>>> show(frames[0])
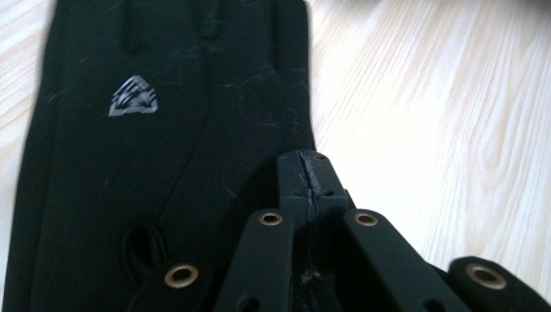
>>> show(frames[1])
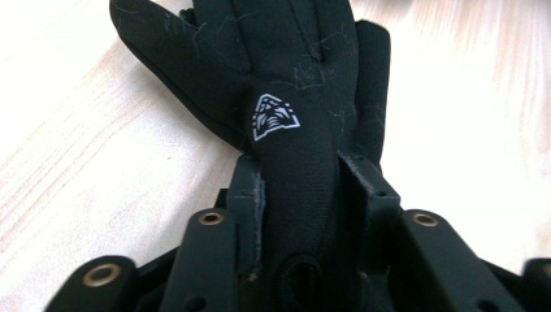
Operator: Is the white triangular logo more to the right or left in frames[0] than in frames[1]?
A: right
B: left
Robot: B
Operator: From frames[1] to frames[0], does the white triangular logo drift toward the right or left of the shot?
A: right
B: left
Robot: B
